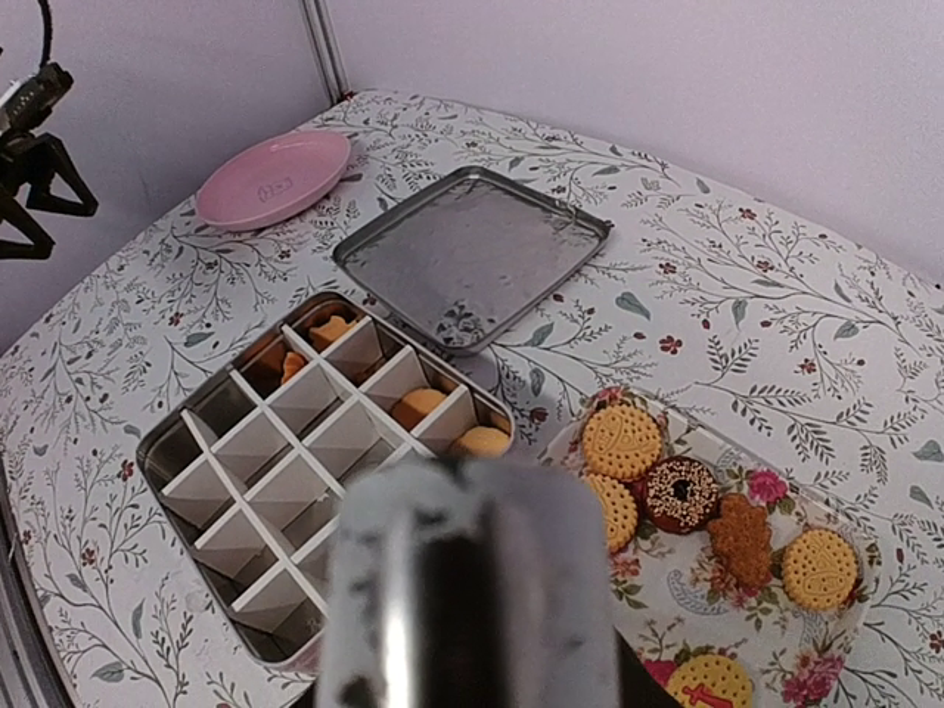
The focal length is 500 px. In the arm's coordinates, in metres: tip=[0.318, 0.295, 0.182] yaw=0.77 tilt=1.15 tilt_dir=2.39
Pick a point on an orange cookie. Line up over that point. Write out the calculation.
Orange cookie: at (621, 434)
Spot straight below the gripper: (522, 668)
Error right in the picture: about 0.067 m
Error up in the picture: about 0.126 m
Picture right, in the arm's axes = (cos(yaw), sin(yaw)) = (cos(0.77), sin(0.77)) = (0.718, 0.696)
Picture up, in the arm's axes = (-sin(yaw), cos(yaw)) = (-0.696, 0.718)
Move = error right * picture right + error up * picture up = 0.067 * (0.718, 0.696) + 0.126 * (-0.696, 0.718) = (-0.040, 0.137) m
Target = tip + move = (0.318, 0.295) + (-0.040, 0.137) = (0.278, 0.432) m
Length of the move = sqrt((-0.040)^2 + 0.137^2) = 0.143 m
Lined up already (within 0.02 m)? 0.143 >= 0.02, so no
